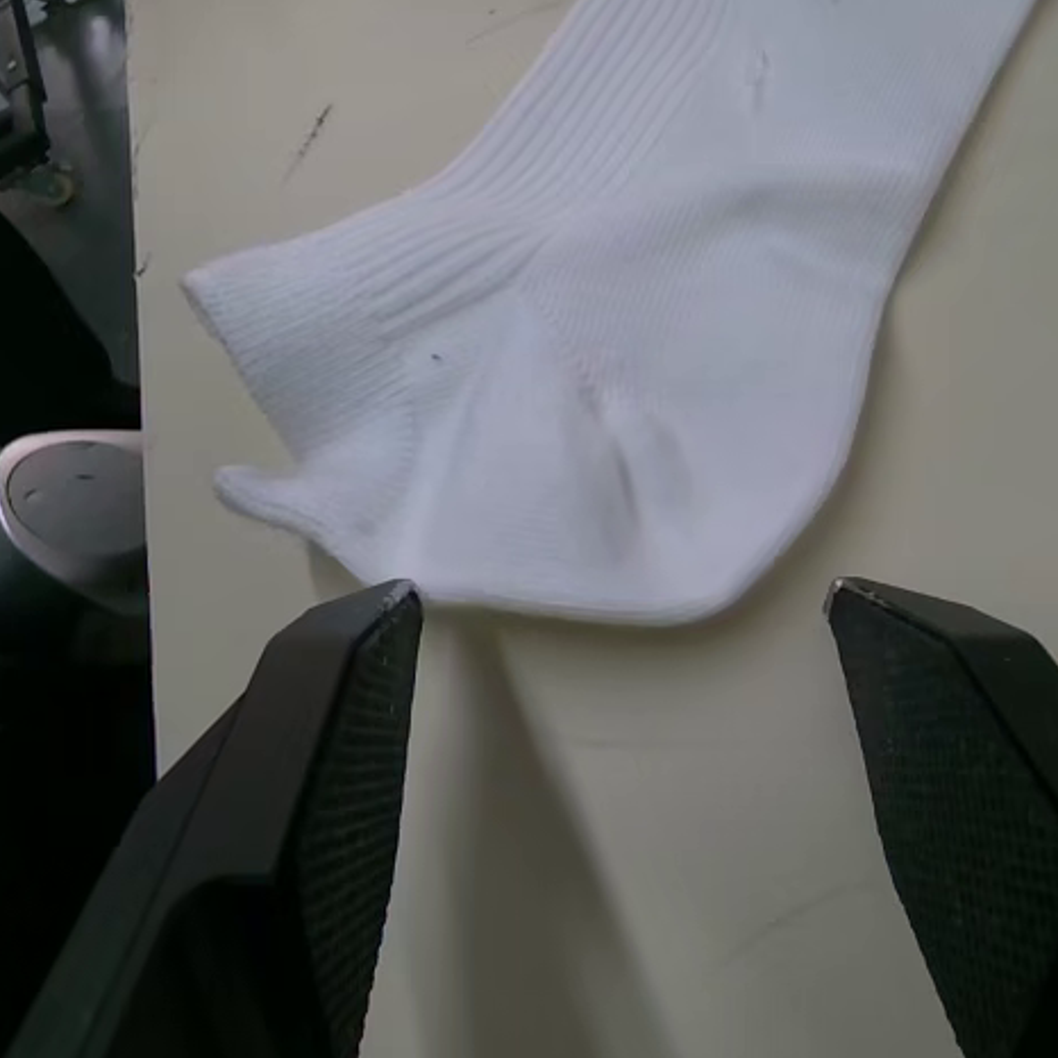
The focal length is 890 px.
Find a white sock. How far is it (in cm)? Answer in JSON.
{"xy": [559, 382], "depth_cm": 12.9}
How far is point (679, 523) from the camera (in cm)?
11.7
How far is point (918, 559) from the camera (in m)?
0.10
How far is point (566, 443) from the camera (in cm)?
12.3
